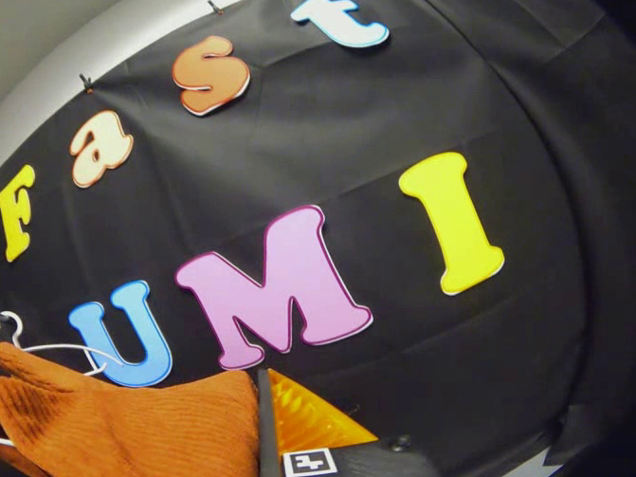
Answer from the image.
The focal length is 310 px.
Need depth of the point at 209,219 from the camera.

About 61.3 centimetres

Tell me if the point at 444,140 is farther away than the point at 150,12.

No

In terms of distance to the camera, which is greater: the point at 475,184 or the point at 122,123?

The point at 122,123

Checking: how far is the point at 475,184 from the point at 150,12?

About 174.5 centimetres

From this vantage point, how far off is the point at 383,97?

About 60.8 centimetres

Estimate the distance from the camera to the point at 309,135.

About 61.8 centimetres

